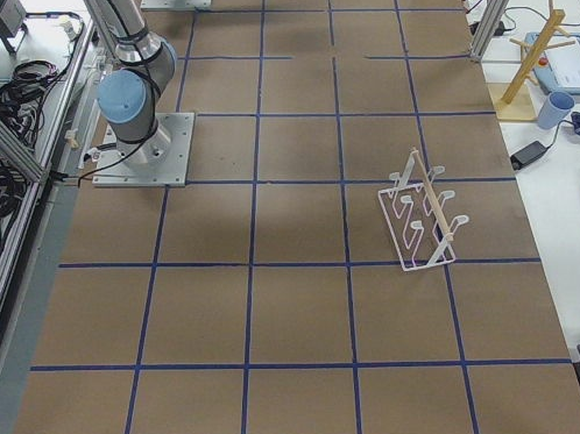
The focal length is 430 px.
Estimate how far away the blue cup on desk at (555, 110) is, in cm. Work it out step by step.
Opposite edges: (545, 128), (565, 92)
True span ≈ 12.1 cm
Apparent span = √((565 − 545)² + (128 − 92)²) = 41 px
Depth = focal length × true span / apparent span = 430 × 12.1 / 41 = 126.9 cm
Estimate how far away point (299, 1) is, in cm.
156.4
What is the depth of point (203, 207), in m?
1.145
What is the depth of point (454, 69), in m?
1.392
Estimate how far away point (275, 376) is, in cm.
93.4
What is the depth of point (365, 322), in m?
0.992
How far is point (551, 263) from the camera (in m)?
1.139
